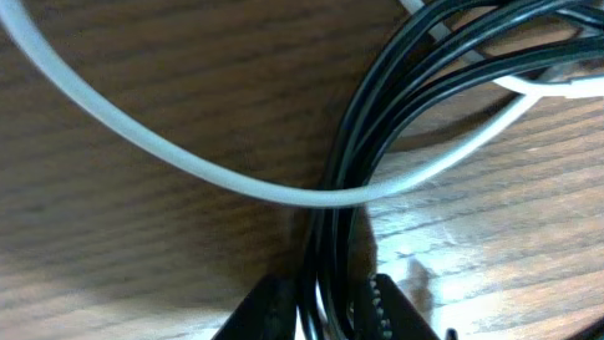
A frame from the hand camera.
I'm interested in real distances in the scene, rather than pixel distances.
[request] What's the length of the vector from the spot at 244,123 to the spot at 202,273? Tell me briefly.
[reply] About 3.6 cm.
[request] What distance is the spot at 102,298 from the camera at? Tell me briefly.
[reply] It's about 9.4 cm away.
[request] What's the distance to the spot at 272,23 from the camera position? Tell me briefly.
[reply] 7.6 cm, roughly.
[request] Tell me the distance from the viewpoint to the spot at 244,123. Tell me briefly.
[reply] Looks like 8.2 cm.
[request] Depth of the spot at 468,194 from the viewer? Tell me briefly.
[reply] It's roughly 9.3 cm from the lens.
